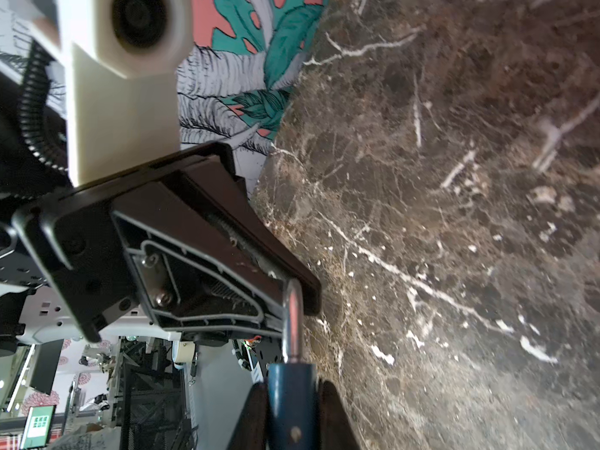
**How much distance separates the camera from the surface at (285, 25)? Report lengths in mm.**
589 mm

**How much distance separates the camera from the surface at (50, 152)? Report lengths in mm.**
142 mm

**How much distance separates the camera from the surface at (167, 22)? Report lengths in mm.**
98 mm

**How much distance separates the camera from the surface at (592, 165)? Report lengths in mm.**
198 mm

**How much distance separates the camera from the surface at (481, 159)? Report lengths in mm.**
258 mm

